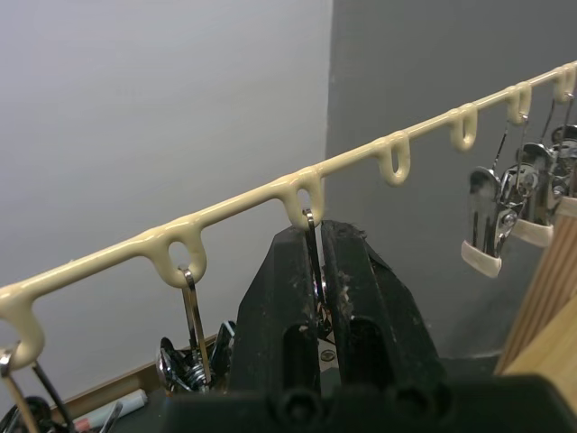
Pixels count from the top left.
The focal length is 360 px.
Query: Give me the depth of the spot at <20, 160>.
Result: About 0.600 m.
Query: What is the distance between the camera and the spot at <170, 230>?
Result: About 0.088 m.
Query: Of the spot at <336, 246> and the spot at <275, 127>, is the latter farther from the camera? Return a boolean.
Result: True
Query: Where along the depth axis is the spot at <555, 300>, counting from the camera?
Result: About 0.405 m.
Query: Report the depth value at the spot at <149, 69>.
Result: About 0.636 m.
Query: From the camera, how far is the spot at <389, 161>?
Result: About 0.117 m.
